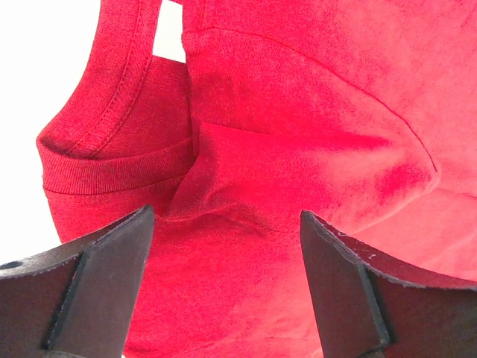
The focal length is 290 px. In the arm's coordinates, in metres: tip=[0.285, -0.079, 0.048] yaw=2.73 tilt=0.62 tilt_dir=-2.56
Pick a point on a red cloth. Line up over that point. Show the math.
Red cloth: pixel (332, 108)
Going straight down, the gripper lands at: (221, 209)
Error right in the picture ≈ 0.083 m
Error up in the picture ≈ 0.047 m
Picture right, in the arm's axes = (cos(yaw), sin(yaw)) = (cos(2.73), sin(2.73)) = (-0.916, 0.400)
Picture up, in the arm's axes = (-sin(yaw), cos(yaw)) = (-0.400, -0.916)
Move = error right × picture right + error up × picture up = 0.083 × (-0.916, 0.400) + 0.047 × (-0.400, -0.916) = (-0.095, -0.010) m
New position = tip + move = (0.285, -0.079) + (-0.095, -0.010) = (0.190, -0.089) m
Distance to move = √((-0.095)² + (-0.010)²) = 0.096 m
Already lined up (within 0.02 m)? 0.096 ≥ 0.02, so no
